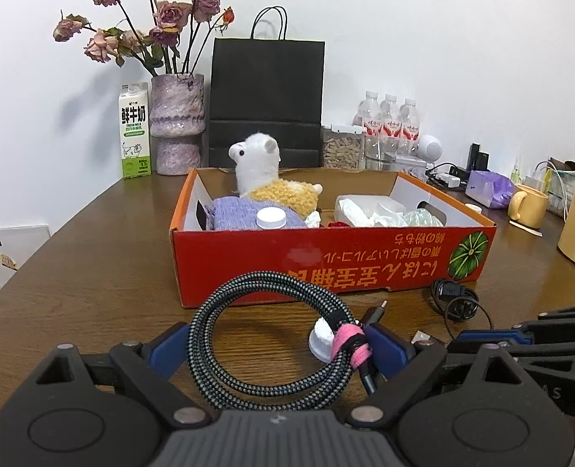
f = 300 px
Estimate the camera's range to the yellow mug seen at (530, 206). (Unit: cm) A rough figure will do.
52 centimeters, roughly.

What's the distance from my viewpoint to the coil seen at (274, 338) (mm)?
222 millimeters.

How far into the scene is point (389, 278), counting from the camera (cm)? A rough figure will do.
Looks like 27 centimeters.

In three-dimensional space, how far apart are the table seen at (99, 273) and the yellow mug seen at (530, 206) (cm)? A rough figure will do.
About 79 centimeters.

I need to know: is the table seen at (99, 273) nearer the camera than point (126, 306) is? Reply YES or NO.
NO

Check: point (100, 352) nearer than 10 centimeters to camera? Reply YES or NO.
NO

